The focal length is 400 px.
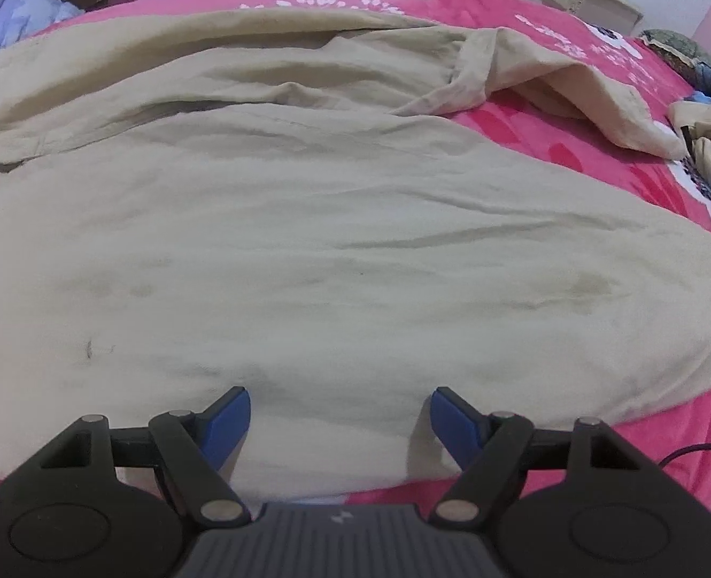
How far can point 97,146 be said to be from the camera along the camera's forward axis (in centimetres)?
21.3

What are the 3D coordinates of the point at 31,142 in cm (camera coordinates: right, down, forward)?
(-23.8, -11.1, 20.6)

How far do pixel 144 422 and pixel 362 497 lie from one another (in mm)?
98

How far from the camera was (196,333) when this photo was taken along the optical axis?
0.561 feet

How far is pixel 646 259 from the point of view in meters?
0.259

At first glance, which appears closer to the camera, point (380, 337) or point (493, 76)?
point (380, 337)

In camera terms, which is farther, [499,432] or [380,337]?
[380,337]

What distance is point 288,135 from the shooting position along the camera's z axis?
23.4 cm

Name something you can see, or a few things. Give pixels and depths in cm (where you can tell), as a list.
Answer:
- beige shirt (315,255): 20.3 cm
- black cable (710,447)
- pink floral bedspread (679,432)

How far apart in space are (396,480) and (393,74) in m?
0.277

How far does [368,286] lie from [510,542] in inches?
6.18

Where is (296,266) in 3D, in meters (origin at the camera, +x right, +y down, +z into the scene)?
(-0.029, -0.011, 0.198)

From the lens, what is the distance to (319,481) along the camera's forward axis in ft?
0.495

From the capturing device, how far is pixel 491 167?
262 millimetres

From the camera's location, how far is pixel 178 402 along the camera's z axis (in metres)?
0.153

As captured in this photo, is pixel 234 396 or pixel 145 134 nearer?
pixel 234 396

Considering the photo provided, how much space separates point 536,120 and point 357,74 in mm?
188

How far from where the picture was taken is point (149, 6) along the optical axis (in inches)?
13.19
